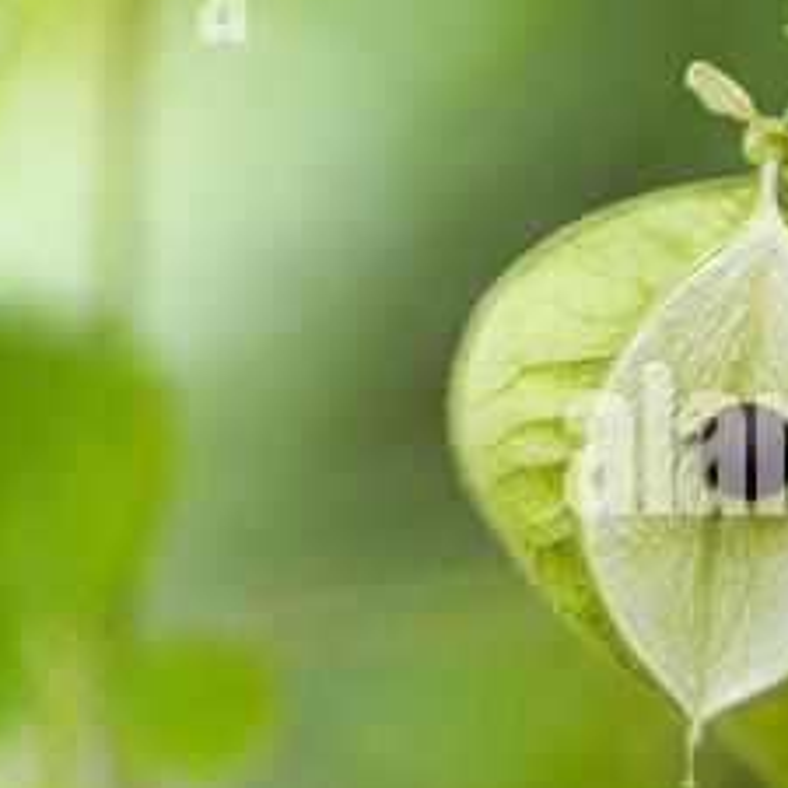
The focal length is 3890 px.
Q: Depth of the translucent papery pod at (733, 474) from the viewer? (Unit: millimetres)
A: Roughly 201 mm from the viewpoint.
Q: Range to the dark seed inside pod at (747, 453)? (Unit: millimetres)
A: The depth is 200 mm.
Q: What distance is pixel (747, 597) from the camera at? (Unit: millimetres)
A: Approximately 204 mm.
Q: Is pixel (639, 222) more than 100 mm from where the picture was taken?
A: yes
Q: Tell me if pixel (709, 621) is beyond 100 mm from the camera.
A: yes
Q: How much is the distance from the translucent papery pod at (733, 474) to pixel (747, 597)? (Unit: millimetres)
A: The distance is about 7 mm.
